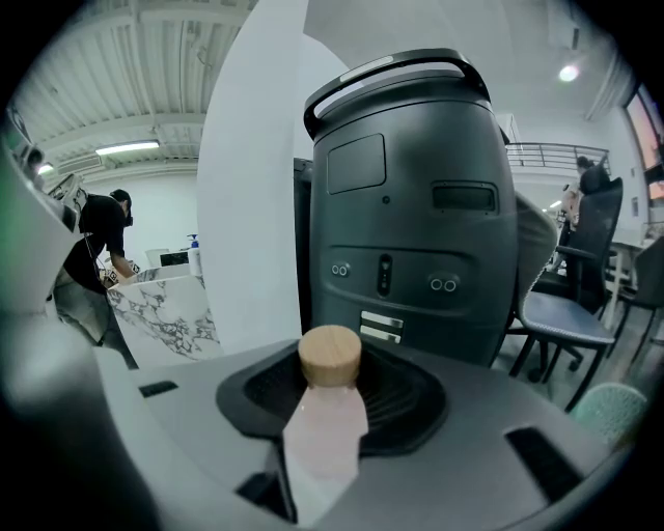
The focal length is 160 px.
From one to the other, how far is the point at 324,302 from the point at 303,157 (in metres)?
0.723

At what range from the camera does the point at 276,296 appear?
40.2cm

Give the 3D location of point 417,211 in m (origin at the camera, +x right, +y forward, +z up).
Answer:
(0.155, 0.259, 0.095)

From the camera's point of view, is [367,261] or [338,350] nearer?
[338,350]

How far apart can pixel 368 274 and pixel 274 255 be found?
0.237 meters

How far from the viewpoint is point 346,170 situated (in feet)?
1.094

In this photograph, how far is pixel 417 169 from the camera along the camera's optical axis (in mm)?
244

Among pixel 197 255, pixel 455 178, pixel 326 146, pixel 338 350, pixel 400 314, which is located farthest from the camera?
pixel 197 255

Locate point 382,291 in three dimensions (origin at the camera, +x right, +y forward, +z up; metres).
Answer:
(0.105, 0.321, -0.061)

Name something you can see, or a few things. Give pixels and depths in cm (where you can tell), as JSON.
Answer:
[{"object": "big black machine", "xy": [415, 198], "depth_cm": 25.6}, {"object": "pale pink bottle", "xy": [324, 430]}]

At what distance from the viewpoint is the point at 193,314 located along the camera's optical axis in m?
0.480

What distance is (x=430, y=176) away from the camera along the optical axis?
0.234 m

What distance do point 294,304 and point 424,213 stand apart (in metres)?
0.397

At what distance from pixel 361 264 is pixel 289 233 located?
8.09 inches

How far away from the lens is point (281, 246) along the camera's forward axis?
395mm

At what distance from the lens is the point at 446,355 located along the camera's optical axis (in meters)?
0.251

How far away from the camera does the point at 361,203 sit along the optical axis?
322mm

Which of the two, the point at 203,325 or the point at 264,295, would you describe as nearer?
the point at 264,295
